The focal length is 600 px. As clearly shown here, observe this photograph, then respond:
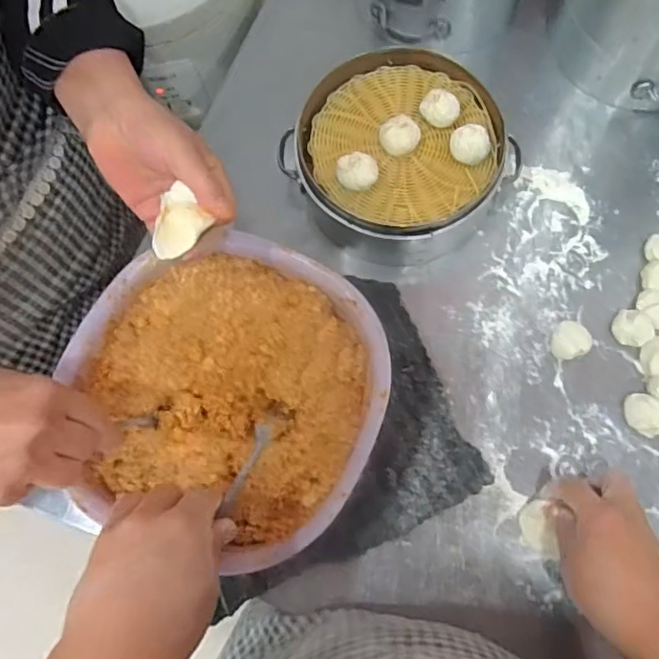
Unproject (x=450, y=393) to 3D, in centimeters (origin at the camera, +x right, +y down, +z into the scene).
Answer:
(11.1, 5.7, 54.3)

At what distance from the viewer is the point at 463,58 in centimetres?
67.7

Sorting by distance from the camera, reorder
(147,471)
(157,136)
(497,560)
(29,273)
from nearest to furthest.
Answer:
(157,136) → (147,471) → (497,560) → (29,273)

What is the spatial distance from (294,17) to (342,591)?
1.892 ft

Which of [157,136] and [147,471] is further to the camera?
[147,471]

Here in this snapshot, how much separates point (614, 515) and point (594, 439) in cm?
10.3

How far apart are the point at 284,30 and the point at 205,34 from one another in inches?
4.14

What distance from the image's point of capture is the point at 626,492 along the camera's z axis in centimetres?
45.6

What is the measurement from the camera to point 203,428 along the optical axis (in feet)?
1.52

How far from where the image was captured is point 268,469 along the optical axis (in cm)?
45.5

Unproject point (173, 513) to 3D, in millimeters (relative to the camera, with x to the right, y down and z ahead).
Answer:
(-85, 100, 350)

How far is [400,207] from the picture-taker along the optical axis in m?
0.53

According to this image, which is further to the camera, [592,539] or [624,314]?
[624,314]

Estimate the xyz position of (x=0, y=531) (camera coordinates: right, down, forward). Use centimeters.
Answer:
(-71.8, 43.7, 142.3)

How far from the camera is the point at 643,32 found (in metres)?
0.56

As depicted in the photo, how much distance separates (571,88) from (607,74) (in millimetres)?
55

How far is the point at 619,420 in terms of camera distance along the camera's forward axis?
52.3 cm

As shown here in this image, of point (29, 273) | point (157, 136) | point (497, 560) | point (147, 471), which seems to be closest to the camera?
point (157, 136)

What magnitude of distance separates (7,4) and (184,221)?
230 millimetres

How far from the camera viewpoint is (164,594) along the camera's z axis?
327mm

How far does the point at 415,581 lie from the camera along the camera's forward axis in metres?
0.50

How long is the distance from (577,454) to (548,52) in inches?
17.52

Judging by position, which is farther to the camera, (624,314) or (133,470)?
(624,314)
